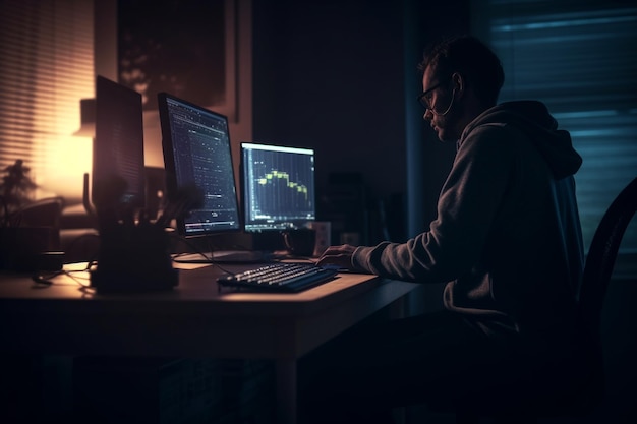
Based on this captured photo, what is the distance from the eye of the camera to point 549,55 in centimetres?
320

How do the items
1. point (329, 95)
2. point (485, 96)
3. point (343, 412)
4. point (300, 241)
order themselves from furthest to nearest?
point (329, 95)
point (300, 241)
point (485, 96)
point (343, 412)

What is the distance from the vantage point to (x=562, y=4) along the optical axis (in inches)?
125

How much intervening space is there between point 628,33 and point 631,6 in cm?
13

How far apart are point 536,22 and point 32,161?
132 inches

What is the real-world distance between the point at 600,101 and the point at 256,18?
1697mm

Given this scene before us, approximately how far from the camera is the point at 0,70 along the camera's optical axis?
14.2ft

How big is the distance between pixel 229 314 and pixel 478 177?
65 cm

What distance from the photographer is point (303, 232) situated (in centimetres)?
237

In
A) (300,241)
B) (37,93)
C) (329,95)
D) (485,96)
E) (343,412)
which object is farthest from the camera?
(37,93)

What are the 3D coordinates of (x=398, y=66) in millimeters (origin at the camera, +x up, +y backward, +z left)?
(676, -2990, -371)

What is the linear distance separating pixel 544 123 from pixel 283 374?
1.35 meters

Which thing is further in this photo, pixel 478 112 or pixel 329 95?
pixel 329 95

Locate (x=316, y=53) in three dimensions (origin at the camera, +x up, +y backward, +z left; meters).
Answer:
(0.77, -3.13, 0.01)

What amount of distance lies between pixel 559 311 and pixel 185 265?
3.47ft

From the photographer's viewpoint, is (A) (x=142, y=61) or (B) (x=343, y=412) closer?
(B) (x=343, y=412)

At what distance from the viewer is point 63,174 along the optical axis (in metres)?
4.64

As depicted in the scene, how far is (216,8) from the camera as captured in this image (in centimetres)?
314

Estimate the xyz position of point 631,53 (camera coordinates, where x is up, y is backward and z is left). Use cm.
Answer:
(77, -311, -151)

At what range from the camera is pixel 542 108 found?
5.46ft

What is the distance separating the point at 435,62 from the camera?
184cm

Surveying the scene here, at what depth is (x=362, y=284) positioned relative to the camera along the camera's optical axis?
4.98ft

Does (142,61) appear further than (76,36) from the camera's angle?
No
